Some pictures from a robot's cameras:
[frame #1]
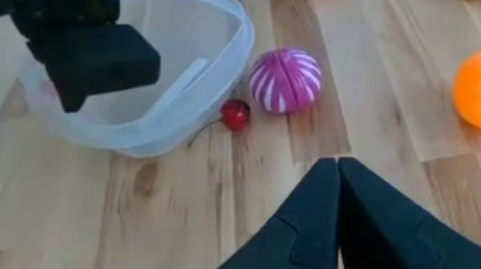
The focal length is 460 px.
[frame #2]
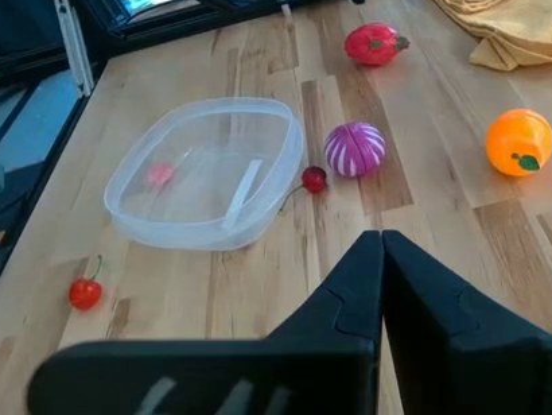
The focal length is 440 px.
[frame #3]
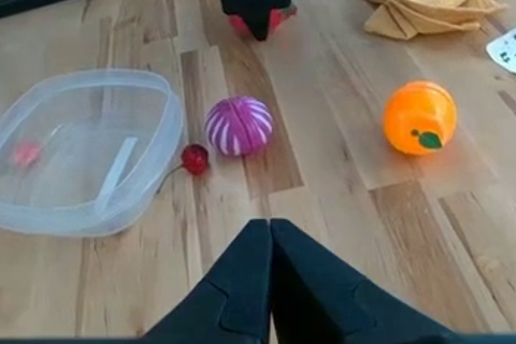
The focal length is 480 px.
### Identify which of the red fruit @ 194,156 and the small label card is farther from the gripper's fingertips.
The small label card.

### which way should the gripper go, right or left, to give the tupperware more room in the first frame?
Right.

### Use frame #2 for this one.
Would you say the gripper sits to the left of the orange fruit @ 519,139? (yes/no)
Yes.

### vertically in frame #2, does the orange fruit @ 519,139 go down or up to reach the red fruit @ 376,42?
Up.

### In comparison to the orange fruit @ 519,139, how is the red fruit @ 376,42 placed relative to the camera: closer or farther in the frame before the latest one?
Farther.

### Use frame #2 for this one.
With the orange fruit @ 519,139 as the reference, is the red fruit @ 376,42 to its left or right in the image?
Left.

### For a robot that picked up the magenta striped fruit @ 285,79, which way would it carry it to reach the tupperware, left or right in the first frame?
Left.

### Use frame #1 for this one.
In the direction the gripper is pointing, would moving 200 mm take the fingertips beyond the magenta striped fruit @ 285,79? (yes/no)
No.

